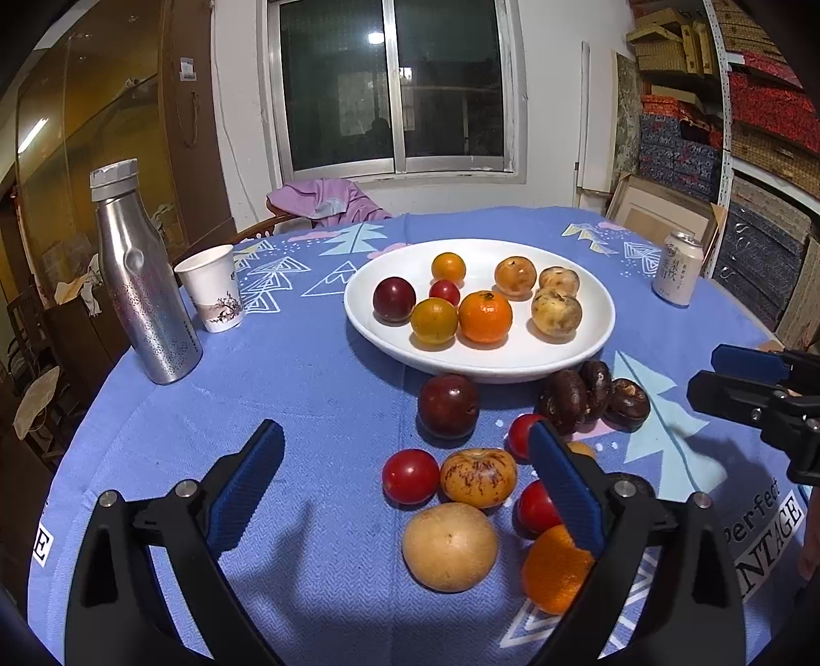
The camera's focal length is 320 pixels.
Width of the orange seen at (485, 313) please.
Answer: Roughly 4.3 cm.
From the camera, how far is the big tan round fruit seen at (448, 542)?
Answer: The camera is 11.3 cm from the big tan round fruit seen at (448, 542).
